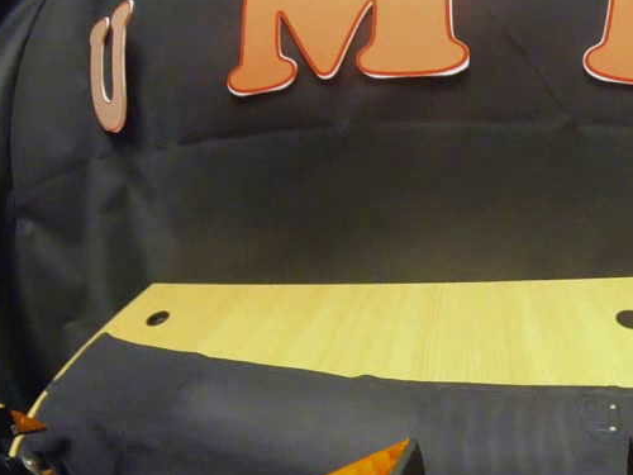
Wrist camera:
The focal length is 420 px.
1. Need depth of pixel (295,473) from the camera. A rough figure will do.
Somewhere near 32cm.
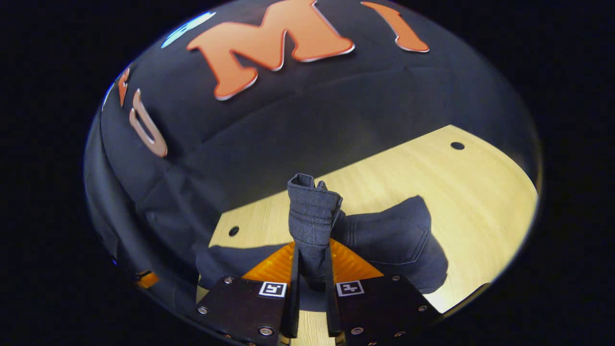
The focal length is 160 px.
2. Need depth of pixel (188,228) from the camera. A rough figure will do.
Somewhere near 44cm.
